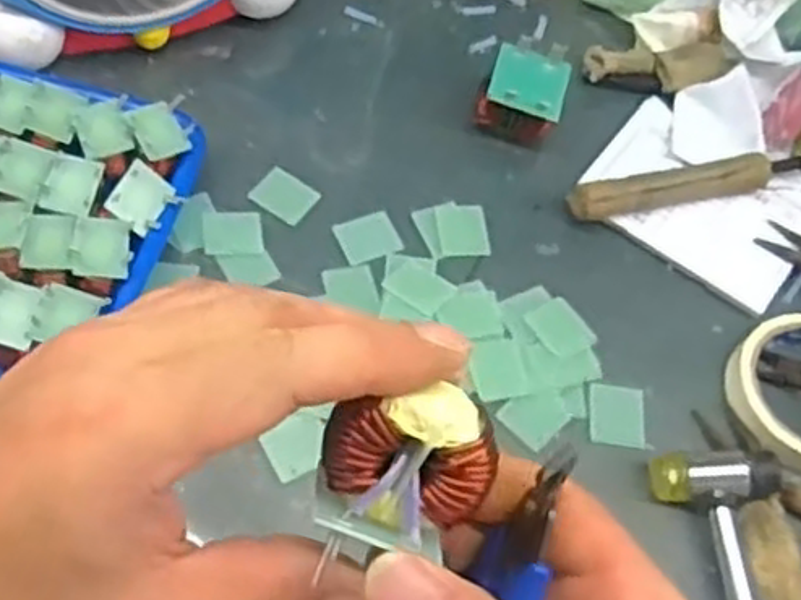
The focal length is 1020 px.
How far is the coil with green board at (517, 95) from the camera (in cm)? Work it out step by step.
Edges: (538, 51), (508, 141)
True size ≈ 6.0 cm
Size in pixels = sqrt((538 - 508)^2 + (141 - 51)^2) = 95 px
Distance = focal length * true size / size in pixels = 1020 * 6.0 / 95 = 64.4 cm
